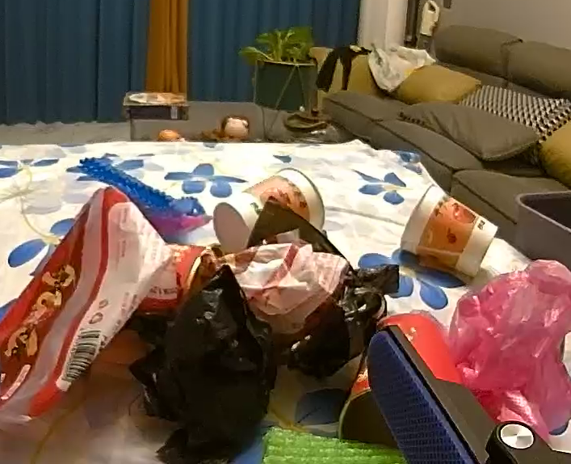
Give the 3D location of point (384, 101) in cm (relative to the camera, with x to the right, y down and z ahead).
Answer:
(56.3, -70.6, 263.4)

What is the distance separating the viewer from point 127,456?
22.8 cm

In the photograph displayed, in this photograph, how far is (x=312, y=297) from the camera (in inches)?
10.49

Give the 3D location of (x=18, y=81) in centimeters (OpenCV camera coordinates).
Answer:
(-176.6, -102.2, 285.4)

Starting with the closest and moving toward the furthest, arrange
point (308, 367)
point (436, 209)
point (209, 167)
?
point (308, 367)
point (436, 209)
point (209, 167)

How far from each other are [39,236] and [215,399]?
275mm

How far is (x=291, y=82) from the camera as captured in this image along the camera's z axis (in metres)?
1.471

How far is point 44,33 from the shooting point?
2789 mm

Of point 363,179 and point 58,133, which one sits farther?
point 58,133

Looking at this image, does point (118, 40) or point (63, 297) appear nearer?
point (63, 297)

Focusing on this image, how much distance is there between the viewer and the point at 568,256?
1.473ft

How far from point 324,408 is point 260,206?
7.45 inches

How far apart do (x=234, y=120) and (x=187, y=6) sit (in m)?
1.958

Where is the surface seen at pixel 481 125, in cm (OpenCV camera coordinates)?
(86.5, -43.7, 198.1)

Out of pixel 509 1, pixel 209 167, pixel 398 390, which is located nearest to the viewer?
pixel 398 390

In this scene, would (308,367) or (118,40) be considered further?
(118,40)

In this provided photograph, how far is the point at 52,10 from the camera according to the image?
2.747 m

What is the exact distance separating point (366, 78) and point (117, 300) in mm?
2888

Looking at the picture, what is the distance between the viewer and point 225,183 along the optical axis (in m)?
0.597

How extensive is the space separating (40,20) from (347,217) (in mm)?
3075

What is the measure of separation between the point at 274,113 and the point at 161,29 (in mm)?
2006

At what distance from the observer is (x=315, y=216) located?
44.6 cm

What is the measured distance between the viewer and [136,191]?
34.0 cm
